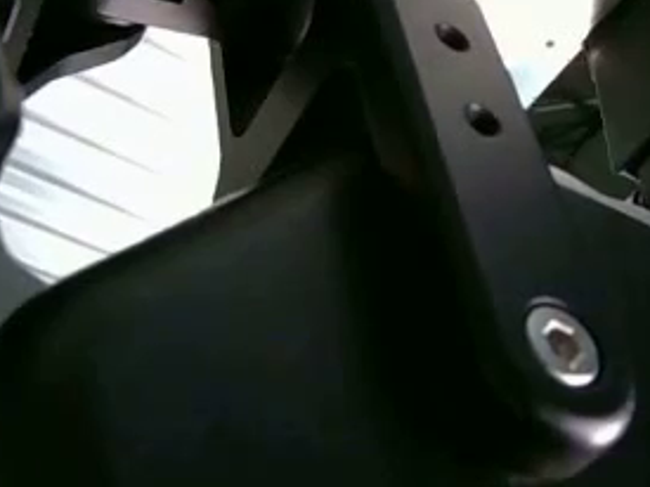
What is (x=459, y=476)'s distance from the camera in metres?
0.068

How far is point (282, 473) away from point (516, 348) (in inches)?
0.72

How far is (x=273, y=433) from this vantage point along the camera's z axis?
0.214ft

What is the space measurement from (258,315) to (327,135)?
3.1cm

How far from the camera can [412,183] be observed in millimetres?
79

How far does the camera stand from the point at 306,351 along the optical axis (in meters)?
0.070

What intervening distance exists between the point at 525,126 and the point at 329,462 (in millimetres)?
37

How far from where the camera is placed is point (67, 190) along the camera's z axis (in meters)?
0.533

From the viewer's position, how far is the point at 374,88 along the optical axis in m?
0.087

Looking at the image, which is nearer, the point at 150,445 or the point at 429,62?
the point at 150,445

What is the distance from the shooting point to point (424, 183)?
0.077 metres

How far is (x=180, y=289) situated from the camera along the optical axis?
7.0 cm

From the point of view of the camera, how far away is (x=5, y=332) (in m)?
0.066

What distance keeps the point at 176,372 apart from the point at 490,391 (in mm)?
21

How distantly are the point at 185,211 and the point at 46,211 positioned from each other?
0.078m

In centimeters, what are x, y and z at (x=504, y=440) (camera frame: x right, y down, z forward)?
(1.3, 1.4, 6.7)

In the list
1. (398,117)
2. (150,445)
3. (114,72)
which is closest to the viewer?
(150,445)

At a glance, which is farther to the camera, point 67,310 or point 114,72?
point 114,72

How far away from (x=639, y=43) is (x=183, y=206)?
41.3 cm

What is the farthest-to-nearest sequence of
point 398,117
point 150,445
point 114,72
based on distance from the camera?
1. point 114,72
2. point 398,117
3. point 150,445

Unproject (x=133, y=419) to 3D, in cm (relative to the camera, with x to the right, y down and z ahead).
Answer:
(-1.2, 1.1, 6.2)

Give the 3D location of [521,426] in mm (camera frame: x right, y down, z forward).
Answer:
(14, 13, 66)

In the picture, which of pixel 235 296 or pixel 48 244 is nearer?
pixel 235 296
